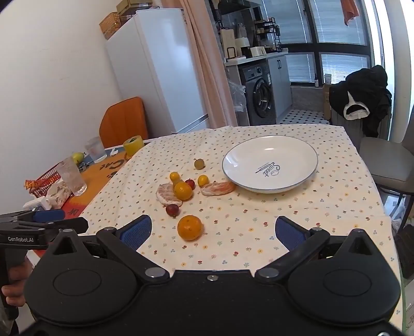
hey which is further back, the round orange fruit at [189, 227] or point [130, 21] point [130, 21]
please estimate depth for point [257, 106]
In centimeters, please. 185.7 cm
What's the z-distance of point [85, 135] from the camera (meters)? 1.199 m
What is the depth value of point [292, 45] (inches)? 84.4 in
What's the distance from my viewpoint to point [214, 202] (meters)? 0.380 m
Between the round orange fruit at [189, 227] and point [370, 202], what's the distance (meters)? 0.327 m
